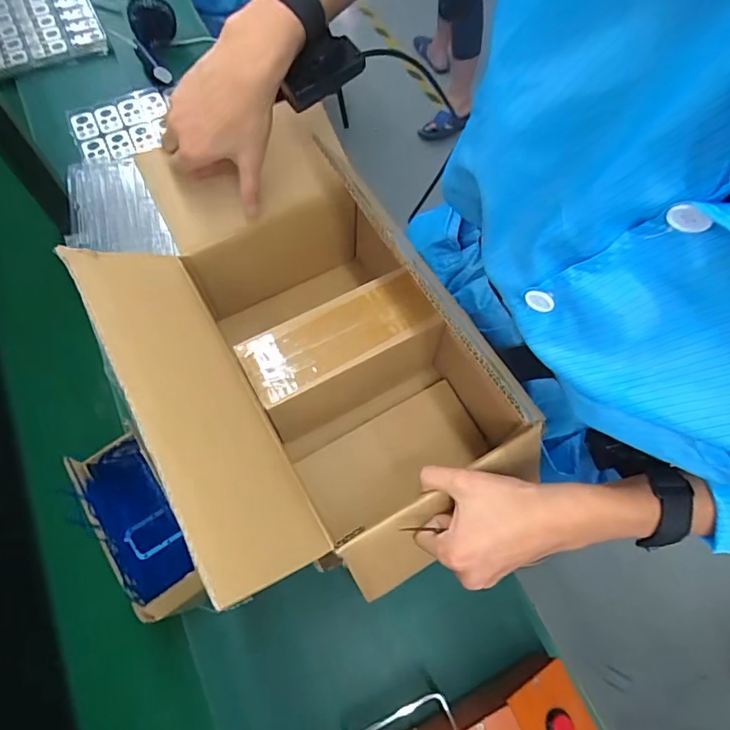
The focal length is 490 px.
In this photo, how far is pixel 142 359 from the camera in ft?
1.182

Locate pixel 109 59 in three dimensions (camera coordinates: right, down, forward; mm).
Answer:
(-528, -632, 1013)

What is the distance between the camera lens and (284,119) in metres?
0.485

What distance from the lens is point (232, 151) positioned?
407mm

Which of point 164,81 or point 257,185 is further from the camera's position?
point 164,81

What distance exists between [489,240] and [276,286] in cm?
31.1

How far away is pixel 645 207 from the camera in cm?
24.2

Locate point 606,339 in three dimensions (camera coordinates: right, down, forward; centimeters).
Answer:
(15.3, -1.6, 30.7)

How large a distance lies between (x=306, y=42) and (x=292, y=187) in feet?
0.466

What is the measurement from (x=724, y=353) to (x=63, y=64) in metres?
1.223

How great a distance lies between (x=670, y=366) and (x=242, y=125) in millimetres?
350

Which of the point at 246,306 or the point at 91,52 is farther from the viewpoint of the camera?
the point at 91,52

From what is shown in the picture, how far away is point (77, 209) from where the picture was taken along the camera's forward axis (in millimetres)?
751

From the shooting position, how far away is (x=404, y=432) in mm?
520

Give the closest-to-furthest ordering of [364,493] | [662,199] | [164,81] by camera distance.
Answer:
[662,199]
[364,493]
[164,81]

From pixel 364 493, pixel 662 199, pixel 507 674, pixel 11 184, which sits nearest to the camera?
pixel 662 199

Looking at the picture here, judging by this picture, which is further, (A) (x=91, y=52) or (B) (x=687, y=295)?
(A) (x=91, y=52)

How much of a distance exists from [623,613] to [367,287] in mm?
1338

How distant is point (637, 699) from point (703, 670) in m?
0.200

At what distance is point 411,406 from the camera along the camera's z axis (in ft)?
1.751

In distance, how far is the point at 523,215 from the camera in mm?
305

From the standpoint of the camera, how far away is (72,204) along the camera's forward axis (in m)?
0.753

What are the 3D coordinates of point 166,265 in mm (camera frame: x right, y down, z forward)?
(-180, -90, 445)
